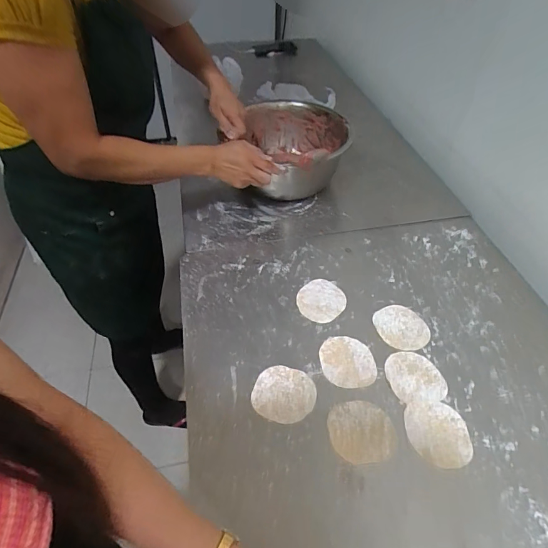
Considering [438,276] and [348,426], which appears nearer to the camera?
[348,426]

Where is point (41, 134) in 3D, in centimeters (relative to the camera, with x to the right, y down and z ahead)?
(-34.5, -20.7, 56.2)

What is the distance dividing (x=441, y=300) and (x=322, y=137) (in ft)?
1.631

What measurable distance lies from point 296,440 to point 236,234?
1.358ft

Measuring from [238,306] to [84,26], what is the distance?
485 mm

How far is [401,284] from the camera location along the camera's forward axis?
0.672m

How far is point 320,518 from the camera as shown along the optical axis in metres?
0.430

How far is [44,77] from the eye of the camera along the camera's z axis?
19.72 inches

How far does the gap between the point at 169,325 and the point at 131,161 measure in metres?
0.975

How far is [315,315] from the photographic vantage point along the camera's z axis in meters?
0.625

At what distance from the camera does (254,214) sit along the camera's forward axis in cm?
79.5

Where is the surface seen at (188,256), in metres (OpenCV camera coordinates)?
(-0.161, -0.034, 0.713)

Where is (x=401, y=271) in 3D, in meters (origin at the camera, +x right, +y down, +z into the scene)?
(0.235, -0.004, 0.701)

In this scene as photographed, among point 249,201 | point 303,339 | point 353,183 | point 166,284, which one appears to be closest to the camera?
point 303,339

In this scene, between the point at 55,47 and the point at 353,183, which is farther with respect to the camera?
the point at 353,183

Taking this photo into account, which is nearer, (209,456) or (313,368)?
(209,456)

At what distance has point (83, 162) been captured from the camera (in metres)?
0.598

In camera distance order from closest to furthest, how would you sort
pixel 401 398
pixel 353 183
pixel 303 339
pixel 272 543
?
1. pixel 272 543
2. pixel 401 398
3. pixel 303 339
4. pixel 353 183

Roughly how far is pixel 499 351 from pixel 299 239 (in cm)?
38.4

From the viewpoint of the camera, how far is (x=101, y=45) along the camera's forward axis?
1.945ft

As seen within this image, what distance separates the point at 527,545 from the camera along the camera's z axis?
0.414 m

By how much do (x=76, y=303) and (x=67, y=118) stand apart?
0.499m

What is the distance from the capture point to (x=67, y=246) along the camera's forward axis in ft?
2.376
